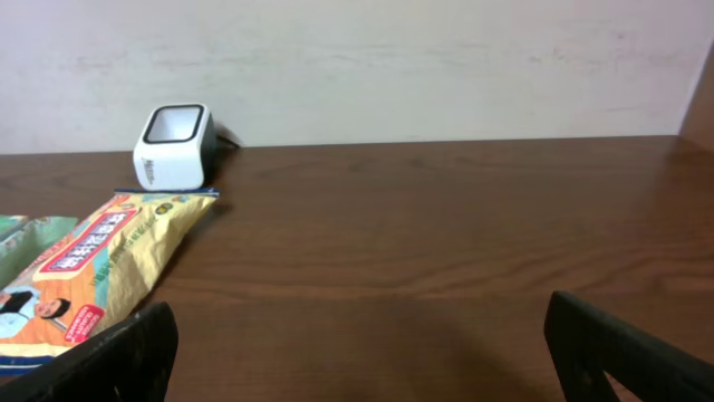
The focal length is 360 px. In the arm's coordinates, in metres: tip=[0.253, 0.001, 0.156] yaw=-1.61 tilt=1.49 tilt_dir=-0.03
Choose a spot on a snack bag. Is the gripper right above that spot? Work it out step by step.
Snack bag: pixel (78, 290)
Where the gripper would land: below the picture
Gap right in the picture ≈ -0.219 m
Gap up in the picture ≈ 0.141 m
Picture right, in the arm's axes = (cos(yaw), sin(yaw)) = (cos(-1.61), sin(-1.61)) = (-0.039, -0.999)
Picture up, in the arm's axes = (-sin(yaw), cos(yaw)) = (0.999, -0.039)
Move = gap right × picture right + gap up × picture up = -0.219 × (-0.039, -0.999) + 0.141 × (0.999, -0.039) = (0.149, 0.213) m
New position = tip + move = (0.253, 0.001) + (0.149, 0.213) = (0.402, 0.214) m
Distance to move = √(0.149² + 0.213²) = 0.260 m
Lined up (within 0.02 m)? 0.260 ≥ 0.02, so no
